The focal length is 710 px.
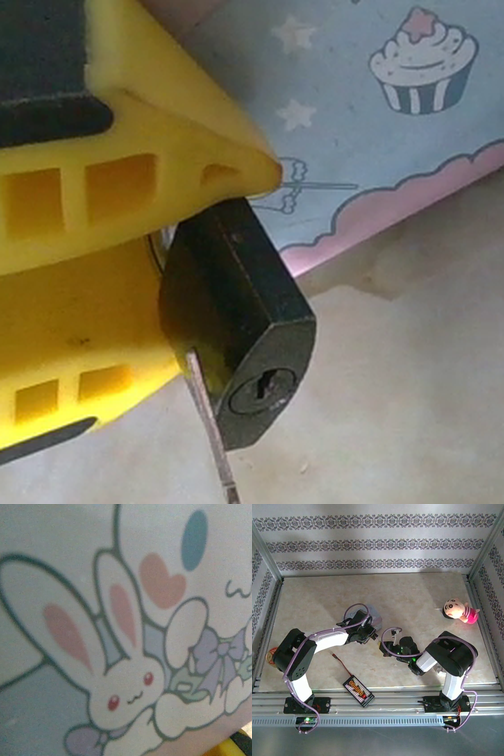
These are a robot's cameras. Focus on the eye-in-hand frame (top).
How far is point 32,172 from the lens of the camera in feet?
0.28

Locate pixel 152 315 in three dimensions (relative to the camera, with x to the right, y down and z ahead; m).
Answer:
(-0.016, 0.010, 0.113)

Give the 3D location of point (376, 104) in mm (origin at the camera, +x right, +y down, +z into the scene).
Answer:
(21, -25, 124)

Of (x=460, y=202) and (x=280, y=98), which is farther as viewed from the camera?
(x=460, y=202)

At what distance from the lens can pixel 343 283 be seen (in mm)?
163

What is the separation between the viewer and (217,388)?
9.7 cm

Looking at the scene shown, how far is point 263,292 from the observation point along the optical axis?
0.300ft

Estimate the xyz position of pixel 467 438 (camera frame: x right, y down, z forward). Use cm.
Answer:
(3.8, 3.3, 12.1)

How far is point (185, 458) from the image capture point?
172mm

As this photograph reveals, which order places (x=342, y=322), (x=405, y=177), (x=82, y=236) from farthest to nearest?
(x=342, y=322), (x=405, y=177), (x=82, y=236)

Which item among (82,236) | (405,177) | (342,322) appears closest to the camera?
(82,236)

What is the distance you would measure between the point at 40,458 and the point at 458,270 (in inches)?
5.91

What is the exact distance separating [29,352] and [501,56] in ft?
0.29

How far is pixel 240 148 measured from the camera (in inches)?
3.79

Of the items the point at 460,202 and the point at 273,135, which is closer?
the point at 273,135

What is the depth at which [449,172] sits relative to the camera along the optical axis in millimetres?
137

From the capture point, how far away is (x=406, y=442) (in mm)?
129

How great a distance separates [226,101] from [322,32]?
0.069 ft

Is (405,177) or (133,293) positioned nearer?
(133,293)

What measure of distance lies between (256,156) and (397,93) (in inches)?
1.42

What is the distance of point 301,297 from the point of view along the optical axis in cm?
9.3

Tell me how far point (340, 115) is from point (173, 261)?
4.1 cm

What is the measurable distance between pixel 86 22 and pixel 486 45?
6.4cm
